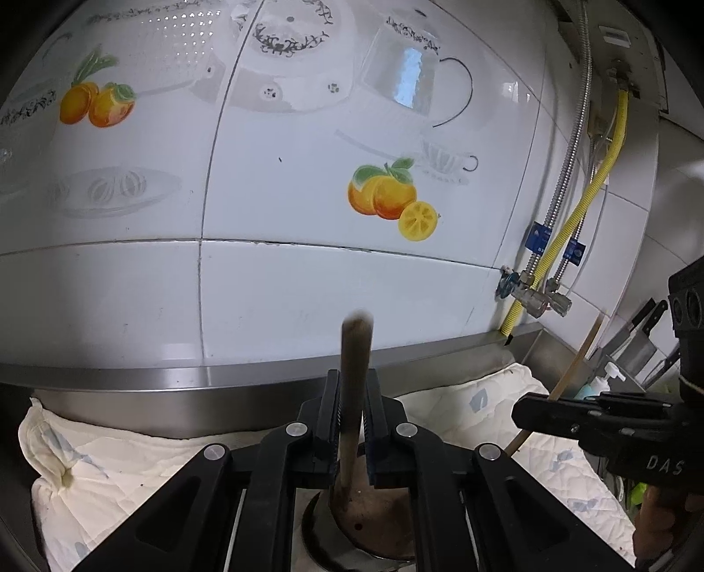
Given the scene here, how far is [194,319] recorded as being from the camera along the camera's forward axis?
0.181m

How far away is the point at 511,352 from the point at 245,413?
478 millimetres

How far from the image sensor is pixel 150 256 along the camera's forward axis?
0.142 metres

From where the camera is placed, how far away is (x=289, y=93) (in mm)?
129

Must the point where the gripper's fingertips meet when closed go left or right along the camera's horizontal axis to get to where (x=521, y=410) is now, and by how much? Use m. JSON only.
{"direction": "right", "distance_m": 0.093}

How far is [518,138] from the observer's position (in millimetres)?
230

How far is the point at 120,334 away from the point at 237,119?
17.6 cm

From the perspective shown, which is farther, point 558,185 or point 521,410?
point 558,185

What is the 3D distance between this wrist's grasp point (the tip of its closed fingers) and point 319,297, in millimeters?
107

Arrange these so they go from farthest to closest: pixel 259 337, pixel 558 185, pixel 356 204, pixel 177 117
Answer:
1. pixel 558 185
2. pixel 259 337
3. pixel 356 204
4. pixel 177 117

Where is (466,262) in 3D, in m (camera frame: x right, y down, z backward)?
(0.131, -0.050, -0.293)

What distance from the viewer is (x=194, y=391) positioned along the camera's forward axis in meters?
0.180

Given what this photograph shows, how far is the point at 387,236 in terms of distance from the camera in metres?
0.224

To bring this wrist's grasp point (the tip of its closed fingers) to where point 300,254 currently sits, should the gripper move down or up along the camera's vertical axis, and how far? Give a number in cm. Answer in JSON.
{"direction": "up", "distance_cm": 7.2}

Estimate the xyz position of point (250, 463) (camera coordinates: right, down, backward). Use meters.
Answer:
(-0.031, 0.047, -0.067)

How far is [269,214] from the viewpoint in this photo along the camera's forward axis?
17.0 centimetres

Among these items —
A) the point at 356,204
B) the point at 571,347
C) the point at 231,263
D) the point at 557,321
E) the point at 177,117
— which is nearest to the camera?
the point at 177,117

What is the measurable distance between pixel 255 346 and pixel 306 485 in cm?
16.8

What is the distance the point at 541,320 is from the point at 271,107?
2.157 ft

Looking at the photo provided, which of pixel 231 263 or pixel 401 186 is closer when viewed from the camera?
pixel 231 263

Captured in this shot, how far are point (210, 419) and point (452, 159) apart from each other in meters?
0.317

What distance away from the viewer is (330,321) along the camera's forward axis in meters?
0.244

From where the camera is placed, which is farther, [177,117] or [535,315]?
[535,315]

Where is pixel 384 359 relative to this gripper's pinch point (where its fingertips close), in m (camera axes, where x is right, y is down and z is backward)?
(0.033, 0.022, -0.150)

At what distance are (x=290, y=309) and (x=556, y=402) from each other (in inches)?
7.85

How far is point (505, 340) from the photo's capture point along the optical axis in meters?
0.418

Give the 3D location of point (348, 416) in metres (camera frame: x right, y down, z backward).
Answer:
(-0.002, 0.043, -0.100)
